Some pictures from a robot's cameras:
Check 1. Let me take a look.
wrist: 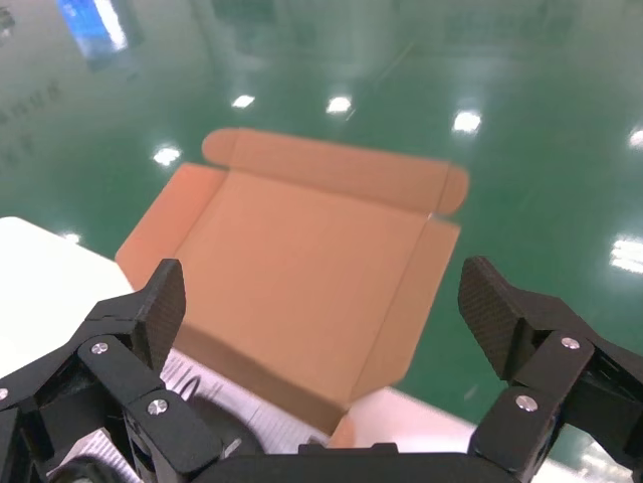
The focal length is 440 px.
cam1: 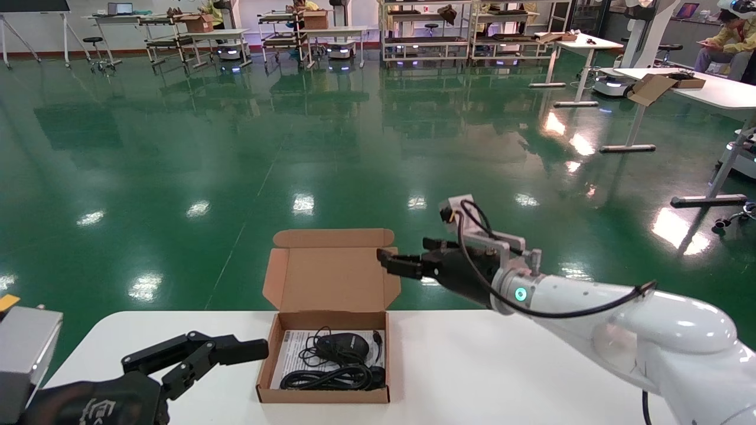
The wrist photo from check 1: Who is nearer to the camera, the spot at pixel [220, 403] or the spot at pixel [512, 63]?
the spot at pixel [220, 403]
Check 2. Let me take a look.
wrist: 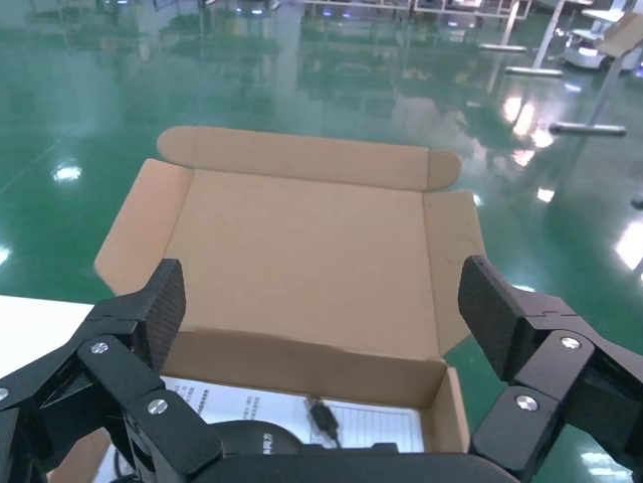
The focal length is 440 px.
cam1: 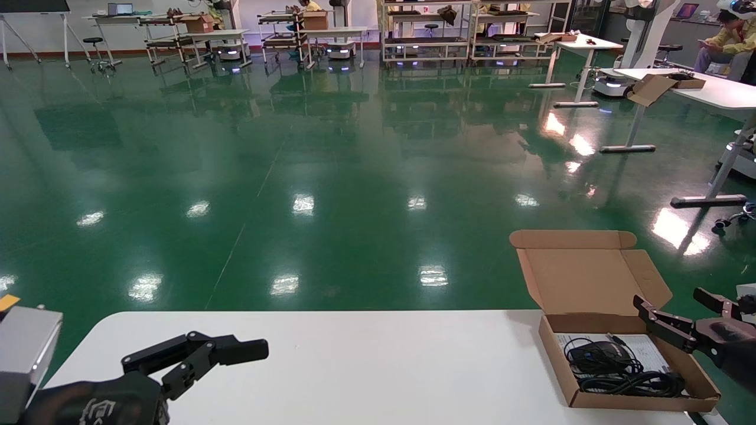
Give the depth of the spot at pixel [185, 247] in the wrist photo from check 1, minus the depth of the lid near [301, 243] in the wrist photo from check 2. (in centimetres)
6.2 cm
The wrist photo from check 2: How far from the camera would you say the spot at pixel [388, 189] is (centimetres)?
43.8 cm
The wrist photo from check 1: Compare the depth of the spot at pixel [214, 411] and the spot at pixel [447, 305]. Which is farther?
the spot at pixel [447, 305]
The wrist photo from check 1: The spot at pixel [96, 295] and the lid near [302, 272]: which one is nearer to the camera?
the lid near [302, 272]
